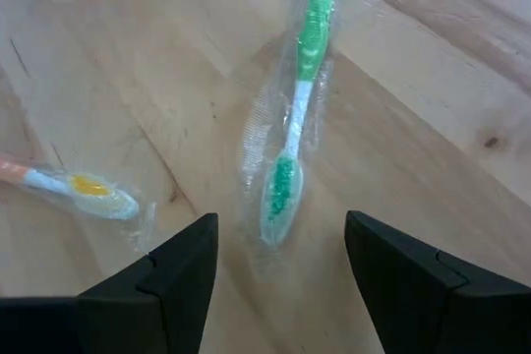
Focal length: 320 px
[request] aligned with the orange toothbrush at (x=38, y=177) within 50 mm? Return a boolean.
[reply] False
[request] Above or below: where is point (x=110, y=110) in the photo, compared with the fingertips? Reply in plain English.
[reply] In the photo, point (x=110, y=110) is above the fingertips.
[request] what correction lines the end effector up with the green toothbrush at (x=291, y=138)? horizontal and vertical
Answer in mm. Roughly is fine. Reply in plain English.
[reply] 3 mm right and 24 mm up should do it.
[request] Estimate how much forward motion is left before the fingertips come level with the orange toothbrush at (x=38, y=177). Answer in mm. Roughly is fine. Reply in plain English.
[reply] About 44 mm along the axis.
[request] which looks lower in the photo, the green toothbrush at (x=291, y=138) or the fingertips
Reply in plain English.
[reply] The fingertips are lower in the photo.
